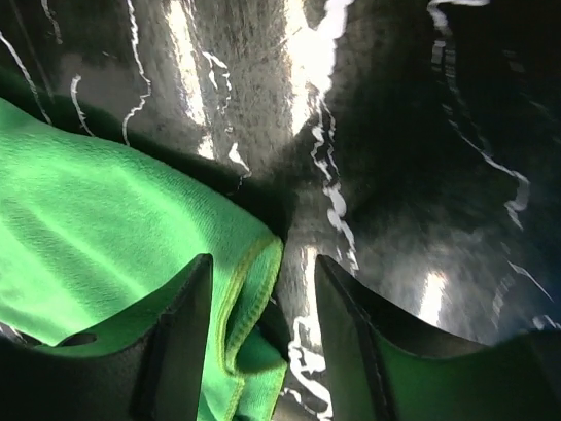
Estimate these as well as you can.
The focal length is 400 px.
Find the depth of point (135, 335). -> 75 millimeters
Find the depth of point (365, 147). -> 129 millimeters
Find the depth of point (19, 194). -> 194 millimeters
Find the depth of point (190, 21). -> 128 millimeters
Find the depth of point (15, 74). -> 176 millimeters
Find the depth of point (476, 80). -> 106 millimeters
Camera distance of point (216, 172)? -> 161 millimeters
